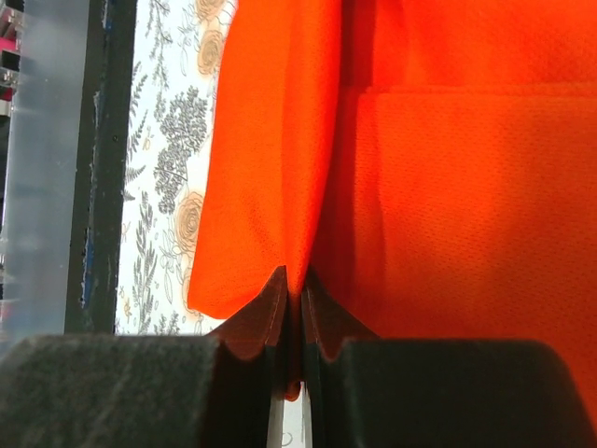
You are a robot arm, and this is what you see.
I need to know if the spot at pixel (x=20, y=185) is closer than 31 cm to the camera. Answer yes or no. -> no
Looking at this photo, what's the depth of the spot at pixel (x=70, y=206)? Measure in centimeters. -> 39.7 cm
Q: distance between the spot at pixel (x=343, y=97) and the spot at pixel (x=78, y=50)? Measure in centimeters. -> 41.0 cm
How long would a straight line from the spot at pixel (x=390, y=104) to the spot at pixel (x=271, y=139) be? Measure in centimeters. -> 5.2 cm
